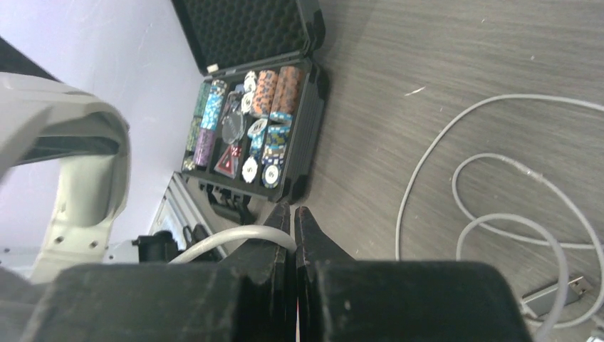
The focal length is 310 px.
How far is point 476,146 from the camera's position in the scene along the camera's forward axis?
30.4 cm

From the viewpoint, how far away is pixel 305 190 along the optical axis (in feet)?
1.48

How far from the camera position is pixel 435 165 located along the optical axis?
329mm

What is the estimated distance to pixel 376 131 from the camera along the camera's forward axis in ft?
1.28

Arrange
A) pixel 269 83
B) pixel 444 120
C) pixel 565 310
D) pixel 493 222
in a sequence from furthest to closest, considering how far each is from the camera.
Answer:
pixel 269 83, pixel 444 120, pixel 493 222, pixel 565 310

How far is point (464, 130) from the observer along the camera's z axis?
1.032 ft

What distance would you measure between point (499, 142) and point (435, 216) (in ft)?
0.31

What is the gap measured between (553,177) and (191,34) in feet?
2.09

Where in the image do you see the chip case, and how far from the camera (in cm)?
(314, 128), 44.5 cm

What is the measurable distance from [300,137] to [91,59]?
1.531ft

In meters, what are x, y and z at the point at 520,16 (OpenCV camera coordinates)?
(0.217, -0.154, 0.297)

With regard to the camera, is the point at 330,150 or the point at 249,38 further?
the point at 249,38

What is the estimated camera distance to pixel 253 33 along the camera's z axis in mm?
512

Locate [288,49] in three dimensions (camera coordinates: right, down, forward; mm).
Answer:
(-14, -191, 468)

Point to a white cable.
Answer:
(237, 234)

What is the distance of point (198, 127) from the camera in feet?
2.02

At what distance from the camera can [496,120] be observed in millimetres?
296

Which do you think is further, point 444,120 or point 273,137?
point 273,137

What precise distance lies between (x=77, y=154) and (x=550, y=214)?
356 millimetres
